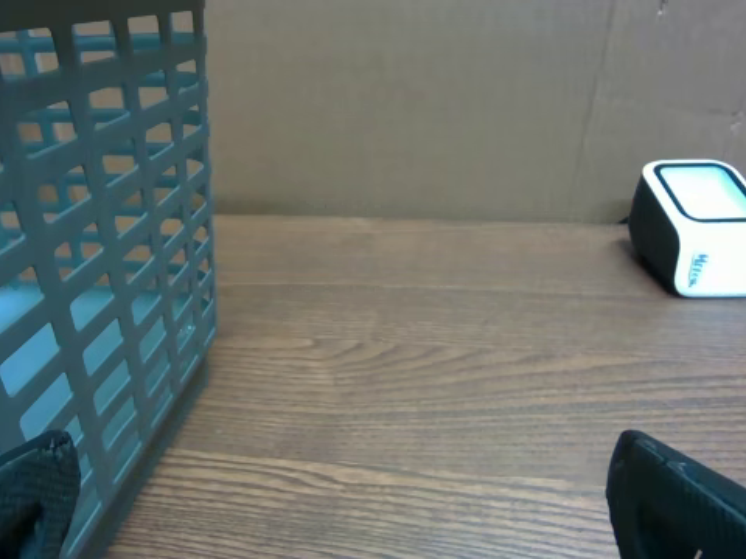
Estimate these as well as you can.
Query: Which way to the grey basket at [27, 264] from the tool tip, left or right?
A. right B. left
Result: B. left
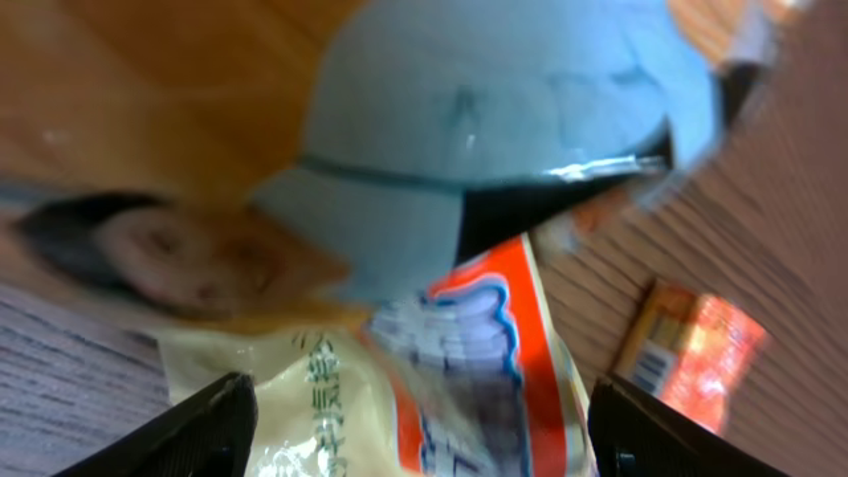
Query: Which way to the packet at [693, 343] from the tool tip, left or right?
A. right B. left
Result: A. right
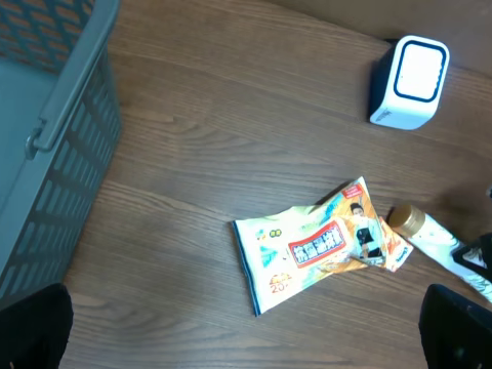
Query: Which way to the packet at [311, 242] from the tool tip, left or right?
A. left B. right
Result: B. right
